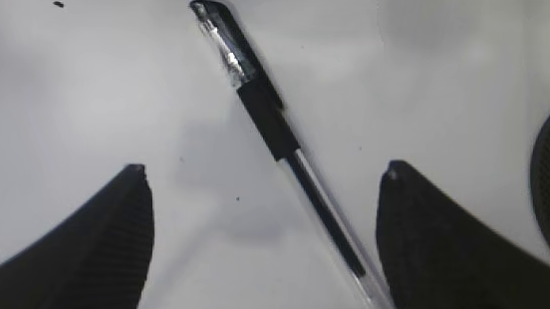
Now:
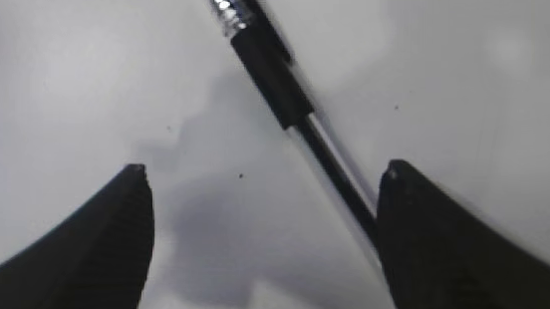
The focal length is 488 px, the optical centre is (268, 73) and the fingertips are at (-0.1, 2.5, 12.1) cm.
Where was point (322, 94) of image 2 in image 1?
[307, 135]
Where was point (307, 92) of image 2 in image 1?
[295, 132]
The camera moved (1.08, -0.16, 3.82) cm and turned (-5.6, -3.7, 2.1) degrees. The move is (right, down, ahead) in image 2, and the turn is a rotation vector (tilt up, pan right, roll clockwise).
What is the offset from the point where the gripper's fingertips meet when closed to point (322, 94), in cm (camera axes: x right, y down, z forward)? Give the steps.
In image 1: (307, 135)
Lens distortion: small
With the camera's turn undone = (307, 135) rotated by (5.6, 3.7, -2.1) degrees = (340, 85)
Disparity in x = 340 - 322 = 18 px
Pixels from centre = 340 - 268 = 72 px
Depth = (focal length * move right - pixels from centre * move ahead) / disparity = (488 * 1.08 - 72 * 3.82) / 18 = (527.04 - 275.04) / 18 = 252 / 18 = 14.0 cm
Right of the camera = (x - centre x) * depth / focal length = (322 - 268) * 14.0 / 488 = 1.5 cm
Down from the camera = (y - centre y) * depth / focal length = (94 - 73) * 14.0 / 488 = 0.6 cm
From the fingertips = (right, down, depth) - fingertips = (1.5, 0.6, 14.0) - (-0.1, 2.5, 12.1) = (1.6, -1.9, 1.9) cm
Is that point where the fingertips would close? no
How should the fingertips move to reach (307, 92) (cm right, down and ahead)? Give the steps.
In image 1: (295, 132)
Lens distortion: small
With the camera's turn undone = (295, 132) rotated by (5.6, 3.7, -2.1) degrees = (328, 83)
Disparity in x = 328 - 307 = 21 px
Pixels from centre = 328 - 268 = 60 px
Depth = (focal length * move right - pixels from centre * move ahead) / disparity = (488 * 1.08 - 60 * 3.82) / 21 = (527.04 - 229.2) / 21 = 297.84 / 21 = 14.2 cm
Right of the camera = (x - centre x) * depth / focal length = (307 - 268) * 14.2 / 488 = 1.1 cm
Down from the camera = (y - centre y) * depth / focal length = (92 - 73) * 14.2 / 488 = 0.6 cm
From the fingertips = (right, down, depth) - fingertips = (1.1, 0.6, 14.2) - (-0.1, 2.5, 12.1) = (1.2, -1.9, 2.1) cm
Is that point where the fingertips would close? no
